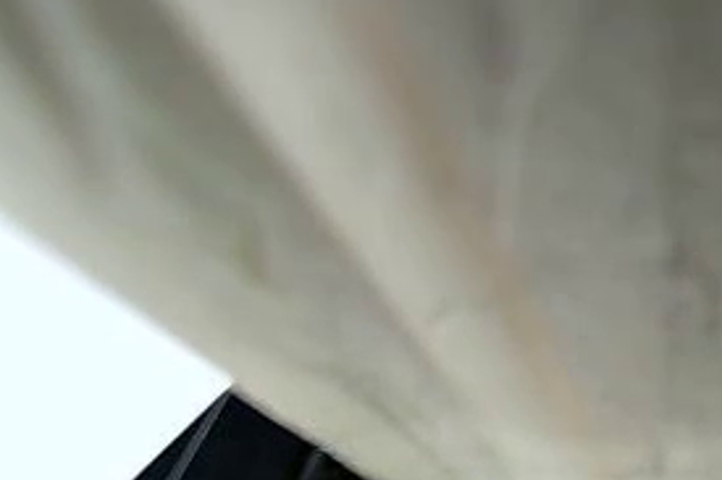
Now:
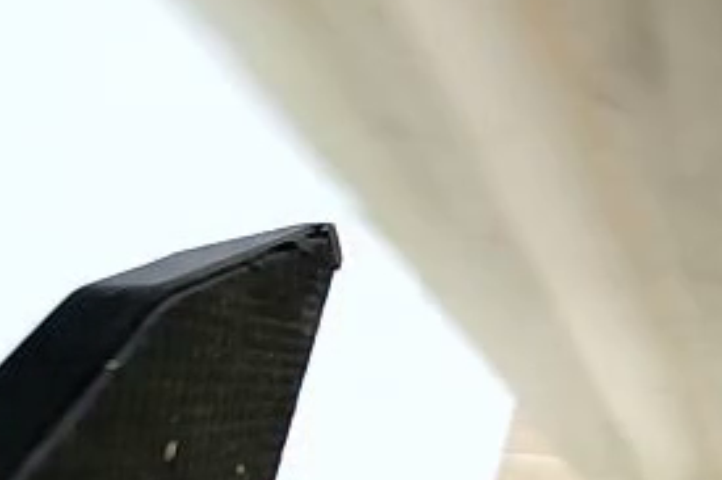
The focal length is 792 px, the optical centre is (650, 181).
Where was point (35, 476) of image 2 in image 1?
on the gripper
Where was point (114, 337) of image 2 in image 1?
on the gripper
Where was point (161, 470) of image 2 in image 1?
on the gripper
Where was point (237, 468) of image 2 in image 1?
on the gripper
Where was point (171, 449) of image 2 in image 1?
on the gripper
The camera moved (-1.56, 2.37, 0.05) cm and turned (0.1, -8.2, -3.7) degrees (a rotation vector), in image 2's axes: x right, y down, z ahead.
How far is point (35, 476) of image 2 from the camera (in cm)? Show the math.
In image 1: it moves with the camera, so can't triangulate
Depth by eye ≈ 5.3 cm
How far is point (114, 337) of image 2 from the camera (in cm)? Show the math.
In image 1: it moves with the camera, so can't triangulate
Depth by eye ≈ 6.3 cm
